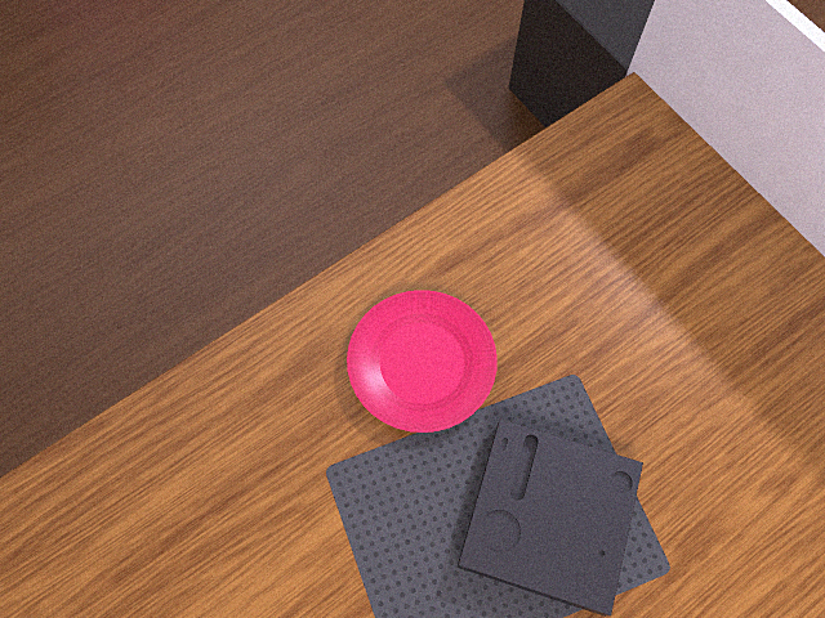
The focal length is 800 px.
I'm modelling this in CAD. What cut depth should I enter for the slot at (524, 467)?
About 1.2 cm.
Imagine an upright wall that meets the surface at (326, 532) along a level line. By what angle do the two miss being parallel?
About 90°.
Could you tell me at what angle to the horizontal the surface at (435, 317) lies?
About 22°.
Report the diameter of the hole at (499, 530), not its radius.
About 4.8 cm.
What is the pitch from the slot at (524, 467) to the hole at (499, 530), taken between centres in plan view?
About 8.1 cm.
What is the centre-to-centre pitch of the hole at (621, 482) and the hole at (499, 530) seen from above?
About 15.6 cm.
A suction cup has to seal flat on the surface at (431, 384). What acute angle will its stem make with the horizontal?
About 90°.
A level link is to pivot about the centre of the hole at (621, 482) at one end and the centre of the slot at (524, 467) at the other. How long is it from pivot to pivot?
About 11.5 cm.
